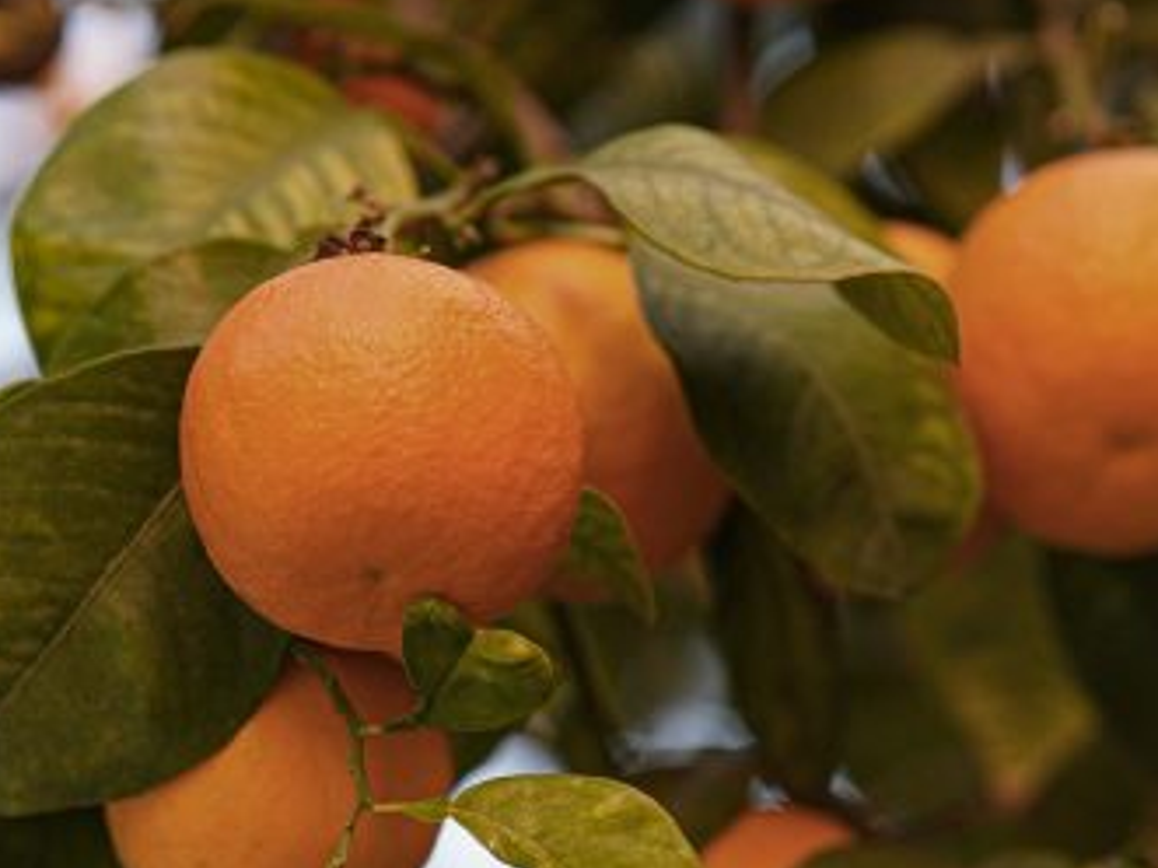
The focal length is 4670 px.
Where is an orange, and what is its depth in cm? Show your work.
Position in the image: (1135, 348)
Edges: (1124, 554), (1145, 148)
Size in the image = √((1145 - 1124)² + (554 - 148)²) = 407 px
Physical size ≈ 7.5 cm
Distance = focal length × physical size / size in the image = 4670 × 7.5 / 407 = 86.1 cm
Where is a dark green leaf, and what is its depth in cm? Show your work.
Position in the image: (68, 603)
Edges: (36, 810), (103, 362)
Size in the image = √((103 - 36)² + (810 - 362)²) = 453 px
Physical size ≈ 7.2 cm
Distance = focal length × physical size / size in the image = 4670 × 7.2 / 453 = 74.2 cm
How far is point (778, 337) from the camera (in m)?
0.822
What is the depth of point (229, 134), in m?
0.821
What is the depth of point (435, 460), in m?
0.718
